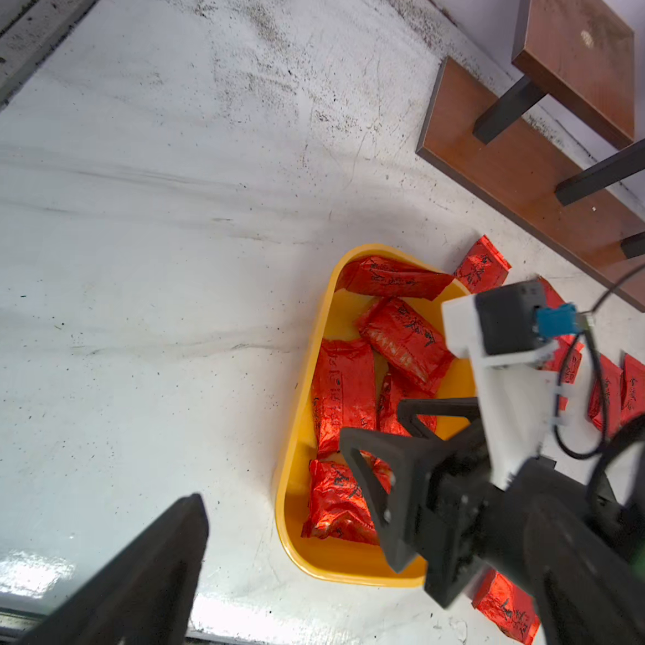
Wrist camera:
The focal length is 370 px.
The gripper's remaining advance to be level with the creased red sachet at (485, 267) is 13.8 inches.
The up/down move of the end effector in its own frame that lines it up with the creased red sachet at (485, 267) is 2.8 inches down.
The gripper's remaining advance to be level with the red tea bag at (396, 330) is 9.9 inches.
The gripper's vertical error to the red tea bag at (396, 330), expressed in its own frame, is 3.6 inches down.
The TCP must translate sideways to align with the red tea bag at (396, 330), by 1.0 inches right.
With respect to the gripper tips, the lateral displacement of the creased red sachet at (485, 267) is 5.3 inches right.
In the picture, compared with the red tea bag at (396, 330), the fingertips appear lower.
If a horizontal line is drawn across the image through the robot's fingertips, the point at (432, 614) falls below it.
